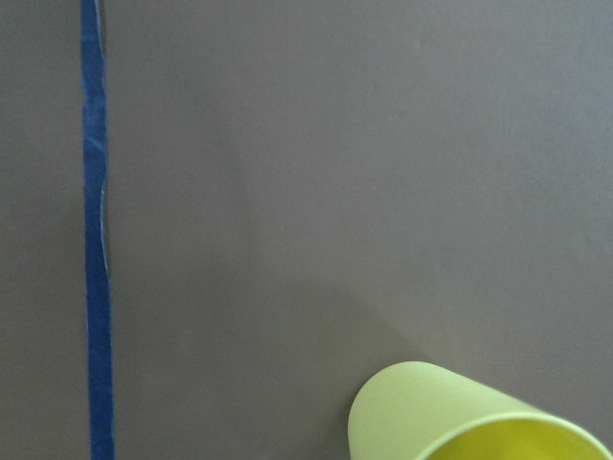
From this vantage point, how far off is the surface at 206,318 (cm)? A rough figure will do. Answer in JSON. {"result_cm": 19}
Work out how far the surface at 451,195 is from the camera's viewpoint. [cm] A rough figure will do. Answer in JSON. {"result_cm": 20}
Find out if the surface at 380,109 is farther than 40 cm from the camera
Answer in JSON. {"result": false}
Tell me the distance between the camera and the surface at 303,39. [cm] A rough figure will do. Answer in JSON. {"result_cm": 19}
